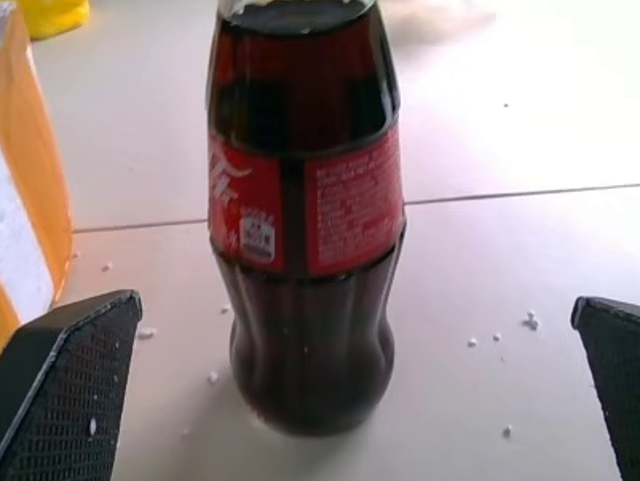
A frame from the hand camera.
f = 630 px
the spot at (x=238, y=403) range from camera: 21.8 cm
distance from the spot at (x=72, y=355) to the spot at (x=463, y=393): 17.3 cm
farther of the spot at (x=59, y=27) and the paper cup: Paper cup not visible
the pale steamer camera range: Not visible
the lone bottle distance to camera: 15.7 cm
